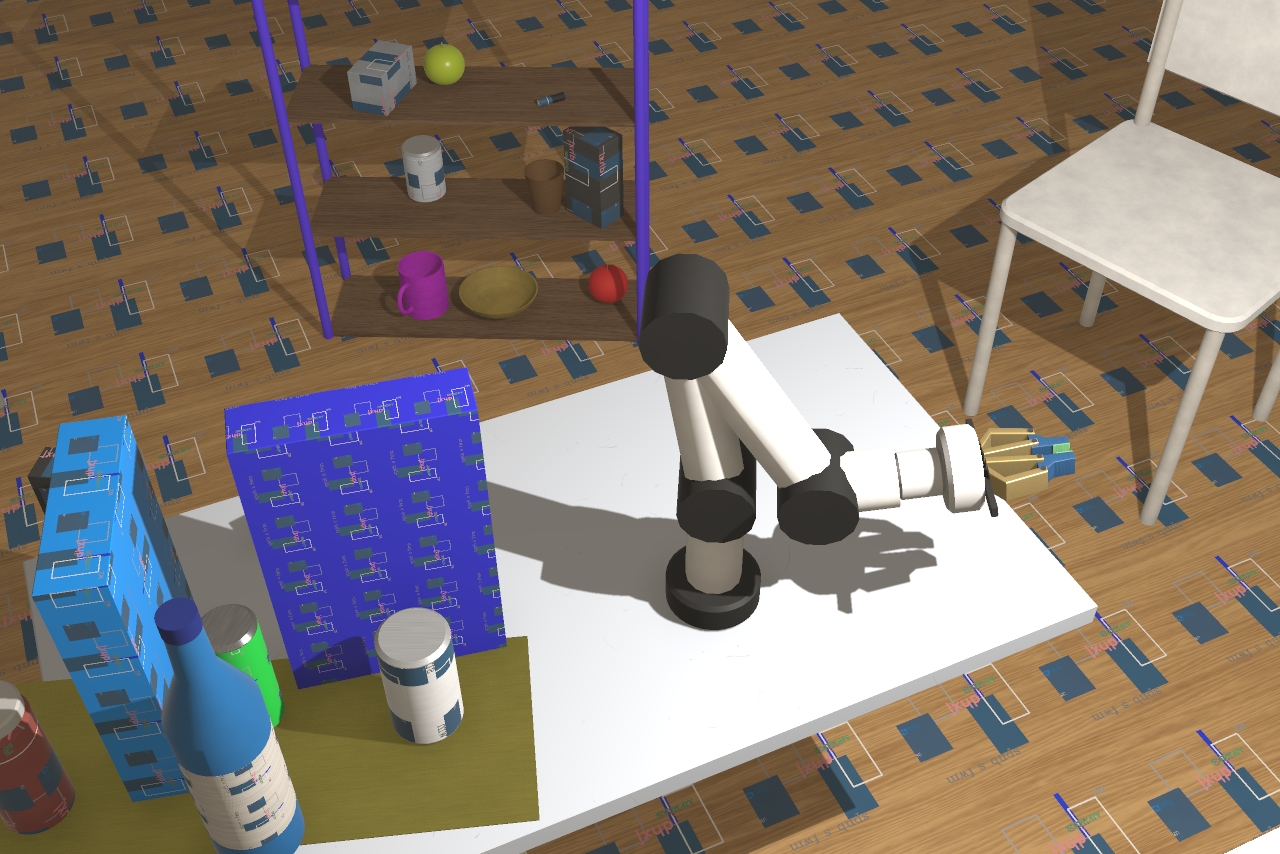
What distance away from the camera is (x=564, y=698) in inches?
50.79

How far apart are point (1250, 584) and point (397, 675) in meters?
1.65

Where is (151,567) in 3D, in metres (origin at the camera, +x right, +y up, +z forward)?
(-0.415, -0.119, 1.171)

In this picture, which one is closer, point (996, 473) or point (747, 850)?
point (996, 473)

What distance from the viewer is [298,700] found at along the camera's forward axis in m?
1.29

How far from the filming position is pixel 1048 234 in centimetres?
222.7

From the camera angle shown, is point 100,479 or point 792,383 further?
point 792,383

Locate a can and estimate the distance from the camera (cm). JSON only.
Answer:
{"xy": [419, 674], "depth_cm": 117.9}

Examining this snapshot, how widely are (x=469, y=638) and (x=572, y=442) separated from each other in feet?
1.00

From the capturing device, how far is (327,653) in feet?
4.18

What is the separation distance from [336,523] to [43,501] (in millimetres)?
327

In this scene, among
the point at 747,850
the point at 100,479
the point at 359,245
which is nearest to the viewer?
the point at 100,479

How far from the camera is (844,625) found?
53.11 inches

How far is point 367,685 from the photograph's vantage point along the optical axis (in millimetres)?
1302

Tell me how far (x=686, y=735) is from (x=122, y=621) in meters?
0.50

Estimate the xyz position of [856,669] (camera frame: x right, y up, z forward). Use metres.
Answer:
(0.206, -0.231, 1.311)

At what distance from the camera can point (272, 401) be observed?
1125 millimetres

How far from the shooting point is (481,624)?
130.0 centimetres
